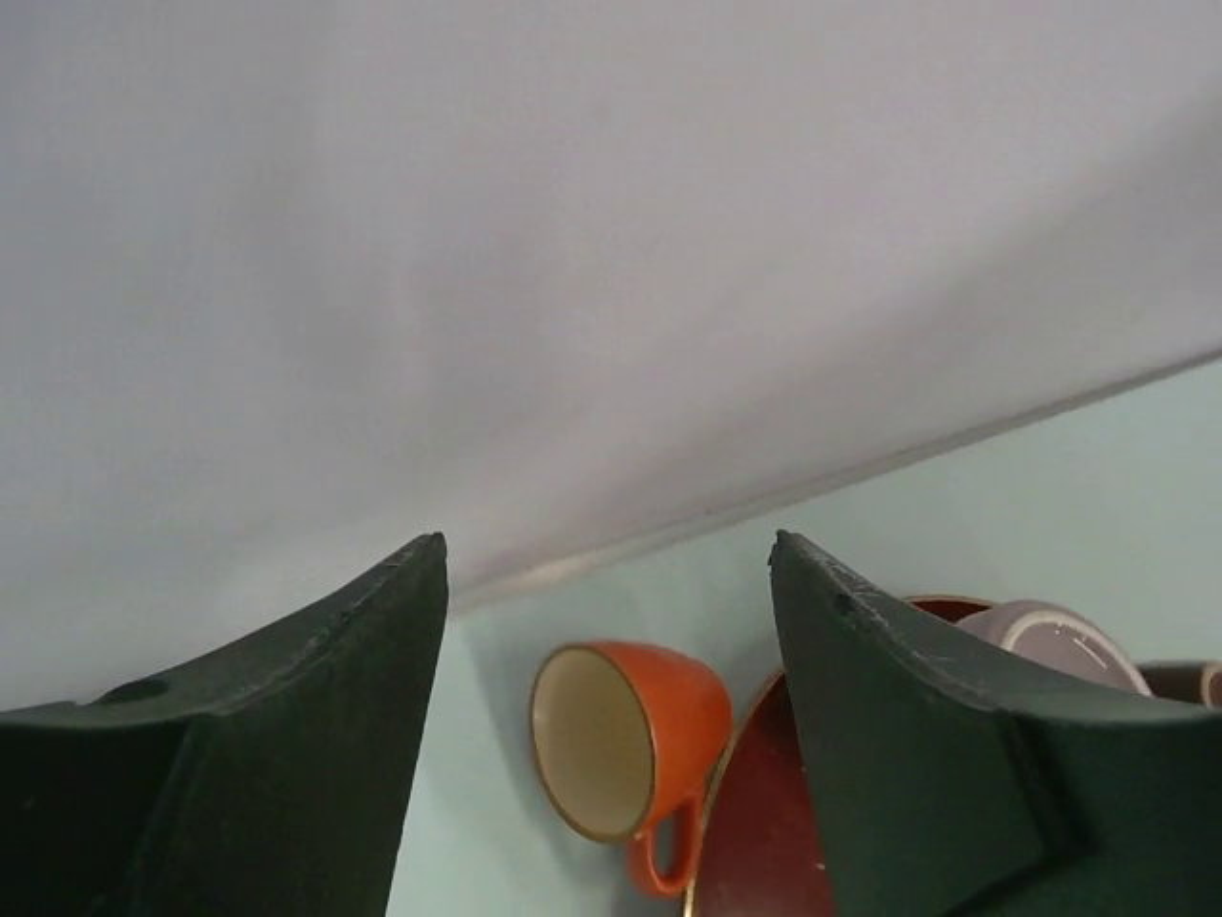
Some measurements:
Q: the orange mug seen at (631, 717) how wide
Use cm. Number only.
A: 6.4
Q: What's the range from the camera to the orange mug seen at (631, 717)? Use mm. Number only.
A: 247
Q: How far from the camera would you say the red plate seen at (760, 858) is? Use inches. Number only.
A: 10.9
